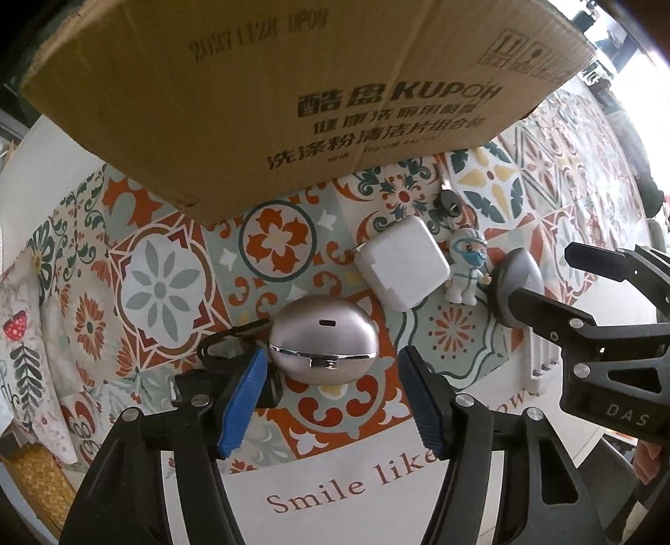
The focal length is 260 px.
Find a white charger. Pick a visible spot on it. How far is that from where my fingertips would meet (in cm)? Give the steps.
Where the fingertips would meet: at (331, 352), depth ≈ 13.1 cm
White charger: at (403, 263), depth ≈ 13.6 cm
Forward = object depth − fingertip depth = 13.6 − 13.1 = 0.5 cm
Right of the fingertips ≈ 3.9 cm
Down from the fingertips ≈ -4.6 cm
Straight-line distance = √(forward² + right² + down²) = √(0.5² + 3.9² + (-4.6)²) = 6.1 cm
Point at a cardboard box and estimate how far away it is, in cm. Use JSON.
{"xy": [229, 107], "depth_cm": 6.1}
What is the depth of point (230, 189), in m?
0.115
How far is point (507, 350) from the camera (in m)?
0.172
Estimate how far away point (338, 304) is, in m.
0.140
